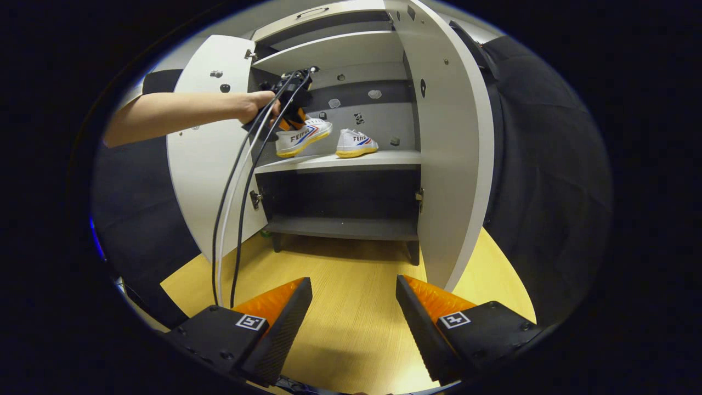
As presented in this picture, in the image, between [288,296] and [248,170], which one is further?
[248,170]

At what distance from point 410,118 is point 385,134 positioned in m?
0.117

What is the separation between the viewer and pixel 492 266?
14.54 inches

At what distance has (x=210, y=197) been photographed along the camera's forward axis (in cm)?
30.8

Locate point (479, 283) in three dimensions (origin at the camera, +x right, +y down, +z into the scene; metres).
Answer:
(0.342, 0.249, 0.330)

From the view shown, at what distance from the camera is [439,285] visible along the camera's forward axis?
0.195m

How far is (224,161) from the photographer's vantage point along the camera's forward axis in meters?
0.339

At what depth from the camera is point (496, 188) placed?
2.455 ft

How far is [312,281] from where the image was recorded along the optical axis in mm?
427

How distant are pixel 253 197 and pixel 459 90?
529 millimetres

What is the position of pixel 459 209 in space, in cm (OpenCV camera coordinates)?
(11.1, 0.9, 15.6)

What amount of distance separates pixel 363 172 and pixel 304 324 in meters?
0.582

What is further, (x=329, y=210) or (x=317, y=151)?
(x=317, y=151)

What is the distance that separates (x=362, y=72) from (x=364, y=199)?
57.4 cm

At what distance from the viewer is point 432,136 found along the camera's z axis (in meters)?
0.234

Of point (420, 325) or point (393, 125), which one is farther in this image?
point (393, 125)

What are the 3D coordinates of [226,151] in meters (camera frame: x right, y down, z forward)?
(-0.320, -0.147, 0.343)

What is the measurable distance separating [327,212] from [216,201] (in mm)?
351

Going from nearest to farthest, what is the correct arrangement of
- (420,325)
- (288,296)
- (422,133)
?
(420,325) < (288,296) < (422,133)

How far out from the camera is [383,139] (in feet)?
1.934

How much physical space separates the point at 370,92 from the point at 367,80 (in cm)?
6.4

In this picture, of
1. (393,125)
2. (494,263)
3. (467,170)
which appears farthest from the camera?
(393,125)

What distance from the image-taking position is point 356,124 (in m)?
0.587
